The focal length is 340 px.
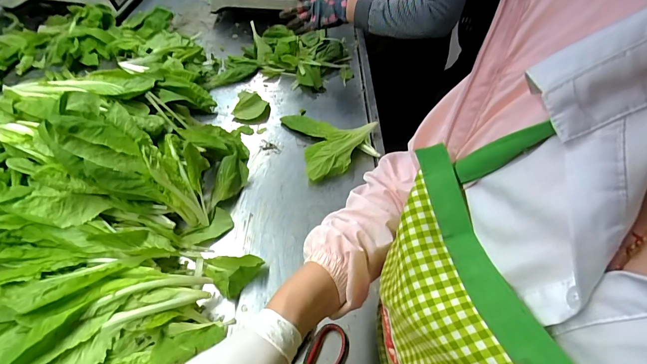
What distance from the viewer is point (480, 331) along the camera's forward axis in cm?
19.5

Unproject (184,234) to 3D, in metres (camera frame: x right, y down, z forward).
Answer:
(-0.230, 0.088, 0.561)

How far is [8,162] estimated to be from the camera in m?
0.478

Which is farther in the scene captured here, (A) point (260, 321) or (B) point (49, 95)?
(B) point (49, 95)

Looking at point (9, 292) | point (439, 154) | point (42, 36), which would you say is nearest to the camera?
point (439, 154)

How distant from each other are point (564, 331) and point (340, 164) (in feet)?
1.644

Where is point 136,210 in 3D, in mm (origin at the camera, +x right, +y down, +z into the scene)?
(-287, 44, 516)

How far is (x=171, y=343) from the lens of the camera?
1.354ft

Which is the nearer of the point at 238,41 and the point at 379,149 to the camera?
the point at 379,149

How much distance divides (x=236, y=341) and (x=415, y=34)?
0.678 meters

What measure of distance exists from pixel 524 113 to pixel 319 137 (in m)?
0.505

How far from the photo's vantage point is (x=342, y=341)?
46.6cm

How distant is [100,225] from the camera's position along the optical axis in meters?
0.484

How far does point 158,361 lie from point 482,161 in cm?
41.2

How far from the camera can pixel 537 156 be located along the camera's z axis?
0.208 m

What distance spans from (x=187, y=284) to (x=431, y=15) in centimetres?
65.6

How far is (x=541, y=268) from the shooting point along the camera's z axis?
19.6 centimetres

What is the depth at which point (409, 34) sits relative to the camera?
2.367ft

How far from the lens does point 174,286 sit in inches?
17.80

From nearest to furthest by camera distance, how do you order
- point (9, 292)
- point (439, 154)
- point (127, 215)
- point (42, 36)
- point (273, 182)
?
1. point (439, 154)
2. point (9, 292)
3. point (127, 215)
4. point (273, 182)
5. point (42, 36)

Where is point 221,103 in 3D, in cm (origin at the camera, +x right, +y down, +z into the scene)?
(-24.4, -18.7, 80.8)

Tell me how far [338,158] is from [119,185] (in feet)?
1.216

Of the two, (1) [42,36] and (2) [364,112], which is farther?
(1) [42,36]
